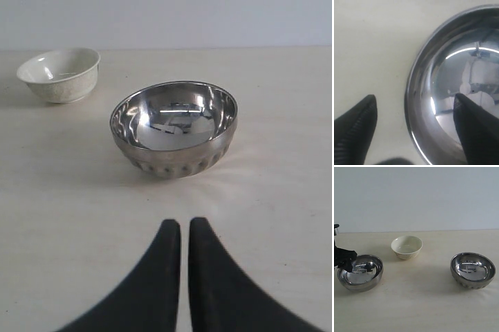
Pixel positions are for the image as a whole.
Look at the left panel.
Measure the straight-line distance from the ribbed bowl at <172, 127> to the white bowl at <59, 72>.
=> about 293 millimetres
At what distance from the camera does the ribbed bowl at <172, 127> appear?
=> about 382 millimetres
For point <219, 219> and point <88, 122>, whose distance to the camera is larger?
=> point <88, 122>
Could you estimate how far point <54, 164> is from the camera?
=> about 426 millimetres
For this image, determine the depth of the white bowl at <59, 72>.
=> about 579 millimetres
